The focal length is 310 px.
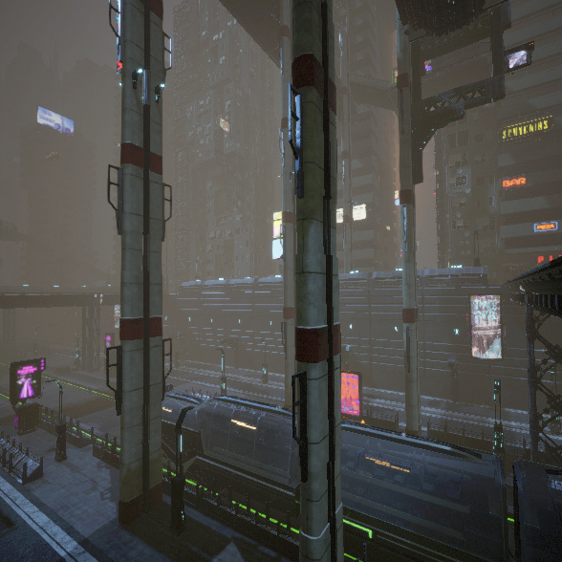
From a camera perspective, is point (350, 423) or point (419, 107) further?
point (419, 107)

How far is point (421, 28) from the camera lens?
20.8 meters

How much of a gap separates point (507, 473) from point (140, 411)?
2224 cm

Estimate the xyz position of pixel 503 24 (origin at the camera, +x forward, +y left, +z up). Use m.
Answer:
(21.32, -15.48, 17.84)

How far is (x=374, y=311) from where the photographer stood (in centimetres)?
3670

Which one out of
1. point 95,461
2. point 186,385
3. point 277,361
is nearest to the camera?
point 95,461

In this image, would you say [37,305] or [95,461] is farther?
[37,305]

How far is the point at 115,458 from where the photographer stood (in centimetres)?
2040

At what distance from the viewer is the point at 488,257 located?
4101 cm

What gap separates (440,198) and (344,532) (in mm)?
44050

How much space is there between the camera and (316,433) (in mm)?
9608

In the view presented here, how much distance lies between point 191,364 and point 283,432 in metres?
37.6

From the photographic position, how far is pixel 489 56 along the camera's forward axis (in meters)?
35.0

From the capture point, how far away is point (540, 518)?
35.5 ft

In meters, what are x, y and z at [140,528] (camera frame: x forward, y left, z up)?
(14.90, 6.85, -12.11)

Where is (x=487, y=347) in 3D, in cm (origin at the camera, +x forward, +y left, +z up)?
(3035, -2086, -670)

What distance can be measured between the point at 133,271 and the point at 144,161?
19.7 feet

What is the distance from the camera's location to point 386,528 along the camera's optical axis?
1215 centimetres

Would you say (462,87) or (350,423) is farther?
(462,87)

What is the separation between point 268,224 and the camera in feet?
237

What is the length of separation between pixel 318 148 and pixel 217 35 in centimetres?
8170

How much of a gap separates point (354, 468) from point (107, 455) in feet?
56.6

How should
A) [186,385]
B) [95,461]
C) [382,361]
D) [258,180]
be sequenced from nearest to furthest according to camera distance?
1. [95,461]
2. [382,361]
3. [186,385]
4. [258,180]
